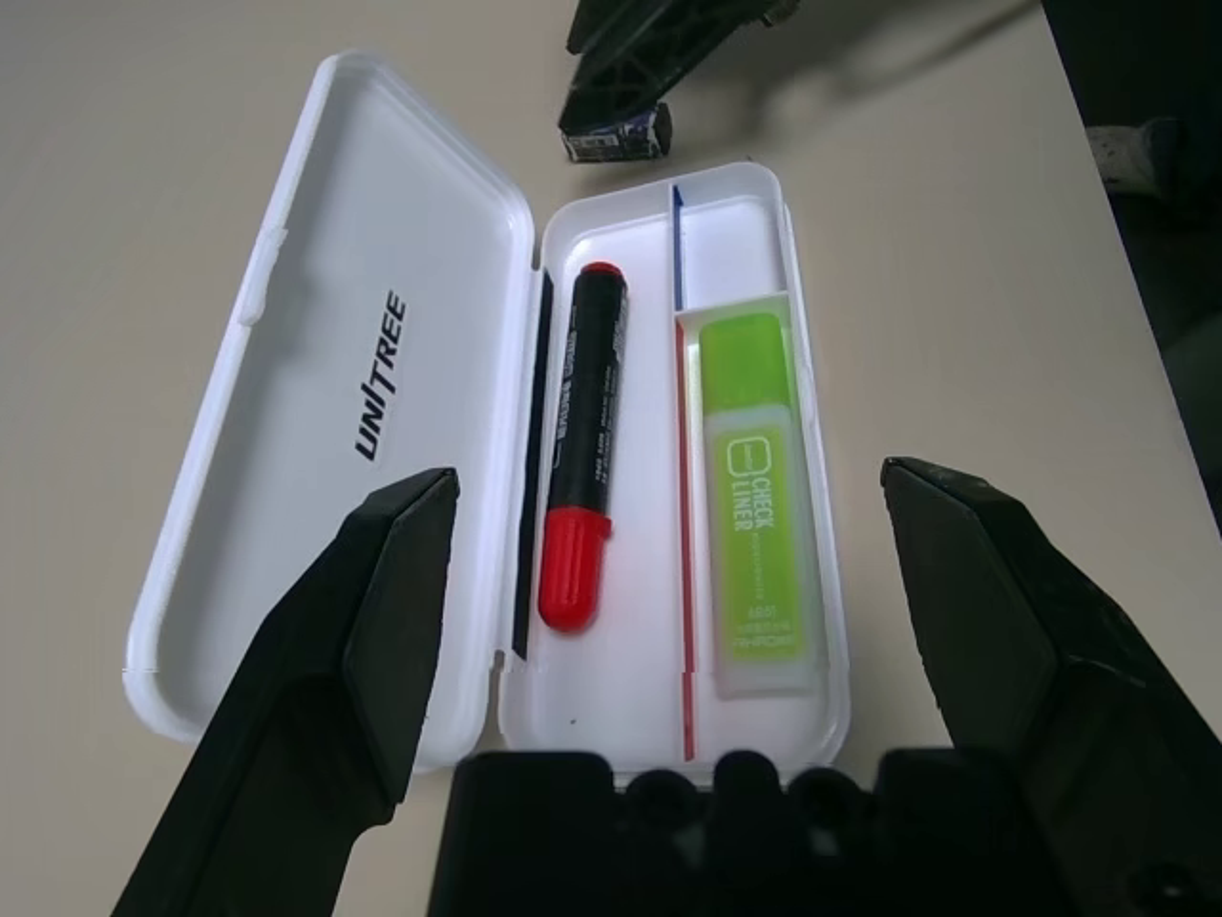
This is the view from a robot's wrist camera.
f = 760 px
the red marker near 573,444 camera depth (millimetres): 217
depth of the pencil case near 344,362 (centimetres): 19
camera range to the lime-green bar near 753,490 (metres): 0.20
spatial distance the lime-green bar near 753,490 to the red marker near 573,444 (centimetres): 5
